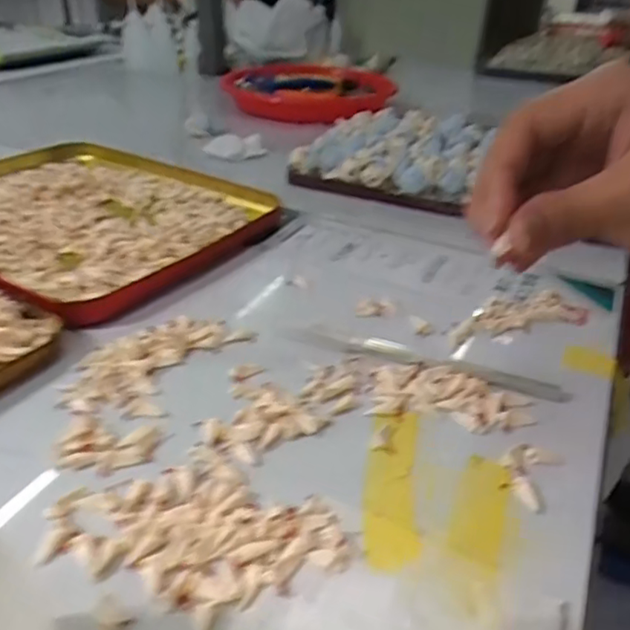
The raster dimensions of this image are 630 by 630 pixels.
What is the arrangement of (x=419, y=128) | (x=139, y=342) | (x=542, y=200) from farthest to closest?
1. (x=419, y=128)
2. (x=139, y=342)
3. (x=542, y=200)

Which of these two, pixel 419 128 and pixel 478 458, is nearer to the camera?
pixel 478 458

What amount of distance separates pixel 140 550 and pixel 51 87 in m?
1.147

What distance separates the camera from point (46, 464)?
0.236 m

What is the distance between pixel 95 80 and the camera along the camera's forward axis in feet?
3.494

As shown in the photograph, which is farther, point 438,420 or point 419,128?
point 419,128

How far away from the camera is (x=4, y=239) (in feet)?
1.255

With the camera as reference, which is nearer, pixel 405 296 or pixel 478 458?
pixel 478 458

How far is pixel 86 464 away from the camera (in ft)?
0.781

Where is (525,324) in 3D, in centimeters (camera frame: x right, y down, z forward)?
(12.1, 0.5, 33.8)

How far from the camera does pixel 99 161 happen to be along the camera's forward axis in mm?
541

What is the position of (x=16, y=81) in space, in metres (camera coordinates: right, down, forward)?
(-0.578, -0.453, 1.144)

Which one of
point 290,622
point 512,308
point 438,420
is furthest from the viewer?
point 512,308

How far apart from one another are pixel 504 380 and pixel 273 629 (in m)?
0.163

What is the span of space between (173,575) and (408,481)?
0.317 feet

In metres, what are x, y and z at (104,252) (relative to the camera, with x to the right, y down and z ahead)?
(-0.135, -0.040, 0.378)

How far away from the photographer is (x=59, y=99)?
3.735 ft

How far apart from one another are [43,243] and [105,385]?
0.527 ft

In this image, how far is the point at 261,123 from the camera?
716 mm

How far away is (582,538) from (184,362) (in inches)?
7.57

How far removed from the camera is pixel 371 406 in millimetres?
275

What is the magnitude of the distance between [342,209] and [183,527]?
318mm

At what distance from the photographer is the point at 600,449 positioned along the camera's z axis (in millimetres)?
261
